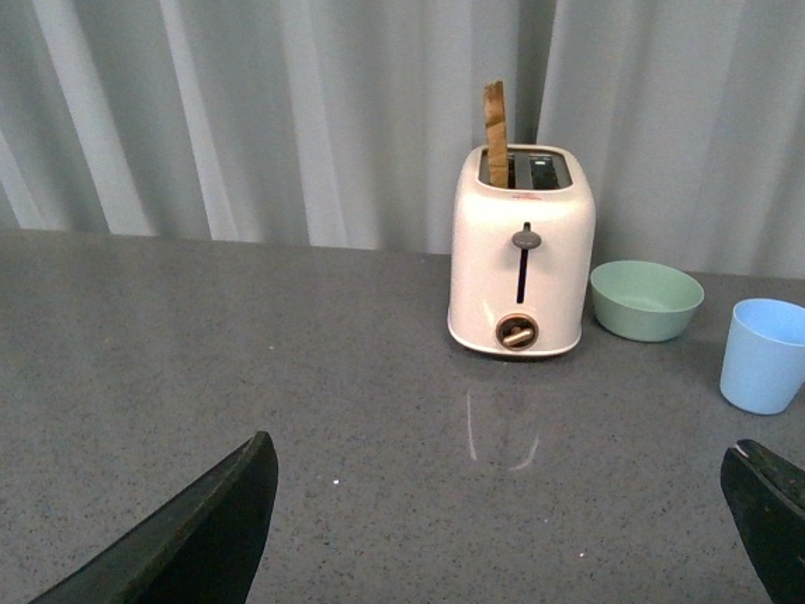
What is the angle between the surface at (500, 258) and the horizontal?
Around 90°.
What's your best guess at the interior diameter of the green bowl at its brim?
Around 12 cm.
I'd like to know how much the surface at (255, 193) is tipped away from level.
Around 85°.
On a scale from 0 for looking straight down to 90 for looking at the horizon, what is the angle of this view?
Around 62°.
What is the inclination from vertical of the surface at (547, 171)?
Around 83°.
